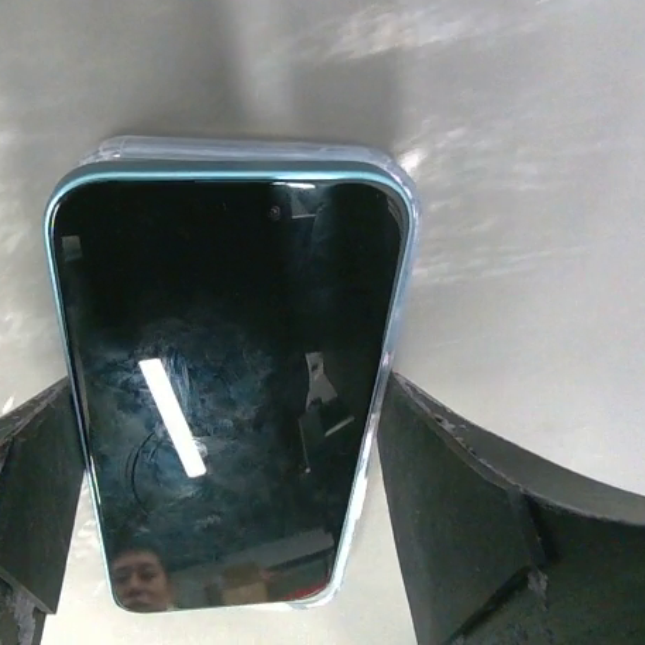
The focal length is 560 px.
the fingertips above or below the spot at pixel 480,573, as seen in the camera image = above
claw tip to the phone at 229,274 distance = 43mm
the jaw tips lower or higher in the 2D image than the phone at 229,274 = lower
